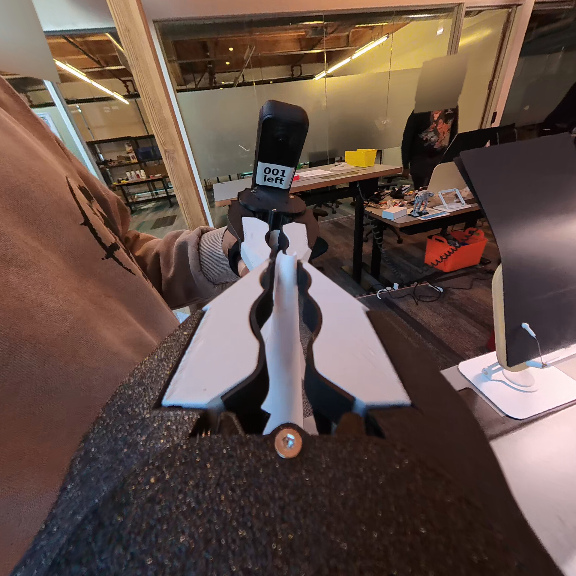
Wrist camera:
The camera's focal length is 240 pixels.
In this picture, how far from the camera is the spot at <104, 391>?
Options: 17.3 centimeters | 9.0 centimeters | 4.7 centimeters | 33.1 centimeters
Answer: 17.3 centimeters
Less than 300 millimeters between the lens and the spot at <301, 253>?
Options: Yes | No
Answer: Yes
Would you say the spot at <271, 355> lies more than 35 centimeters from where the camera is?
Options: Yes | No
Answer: No
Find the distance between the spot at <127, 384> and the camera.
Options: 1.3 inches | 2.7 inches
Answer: 2.7 inches
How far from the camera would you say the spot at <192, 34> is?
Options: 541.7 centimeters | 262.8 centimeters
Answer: 262.8 centimeters
